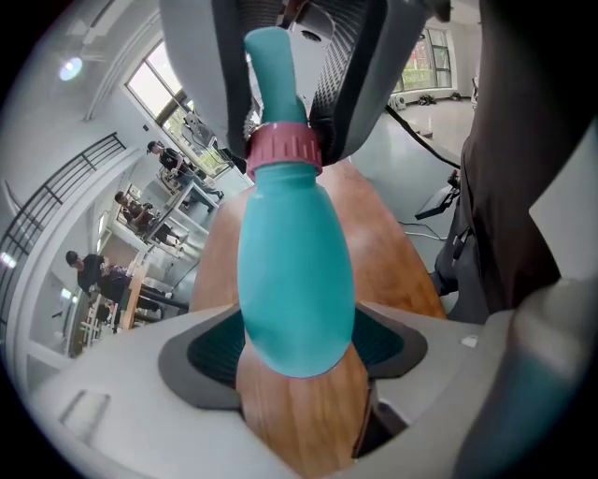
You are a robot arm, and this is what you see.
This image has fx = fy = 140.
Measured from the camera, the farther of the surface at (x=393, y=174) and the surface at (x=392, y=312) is the surface at (x=393, y=174).
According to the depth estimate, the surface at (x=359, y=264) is 0.23 m from the camera.
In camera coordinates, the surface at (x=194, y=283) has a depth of 0.41 m.
